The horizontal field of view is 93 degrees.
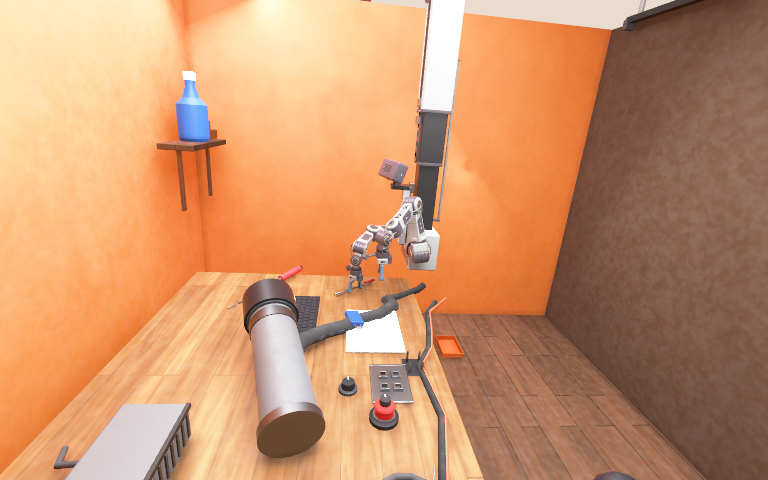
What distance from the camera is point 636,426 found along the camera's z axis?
2.27 meters

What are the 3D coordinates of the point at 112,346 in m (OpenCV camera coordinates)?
(-1.378, 0.541, 1.869)

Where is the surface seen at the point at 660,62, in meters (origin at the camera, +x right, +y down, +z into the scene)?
(1.760, -1.130, 2.344)

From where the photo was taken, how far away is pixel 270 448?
103.0 cm

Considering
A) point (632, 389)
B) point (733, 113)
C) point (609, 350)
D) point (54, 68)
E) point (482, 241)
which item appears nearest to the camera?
point (54, 68)

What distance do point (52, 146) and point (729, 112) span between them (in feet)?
10.27

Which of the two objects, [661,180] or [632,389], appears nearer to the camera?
[661,180]

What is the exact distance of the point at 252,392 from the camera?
1.31m

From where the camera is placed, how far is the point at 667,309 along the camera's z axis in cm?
222.0

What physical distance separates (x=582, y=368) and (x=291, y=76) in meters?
3.08

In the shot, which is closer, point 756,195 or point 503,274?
point 756,195

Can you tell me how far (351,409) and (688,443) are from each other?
204.9 centimetres

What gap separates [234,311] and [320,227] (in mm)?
1345

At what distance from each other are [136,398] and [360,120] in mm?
2251

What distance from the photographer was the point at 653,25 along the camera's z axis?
2410mm

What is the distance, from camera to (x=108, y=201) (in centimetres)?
179.0

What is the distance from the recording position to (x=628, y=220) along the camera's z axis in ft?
8.38

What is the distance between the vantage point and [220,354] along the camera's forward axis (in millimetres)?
1498

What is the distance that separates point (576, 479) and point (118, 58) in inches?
123.30

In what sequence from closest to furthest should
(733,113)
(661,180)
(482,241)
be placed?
(733,113), (661,180), (482,241)

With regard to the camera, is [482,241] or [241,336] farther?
[482,241]

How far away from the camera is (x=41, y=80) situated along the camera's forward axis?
1371mm

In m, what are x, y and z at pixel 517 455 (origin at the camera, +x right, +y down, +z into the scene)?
(0.725, 1.170, 2.000)
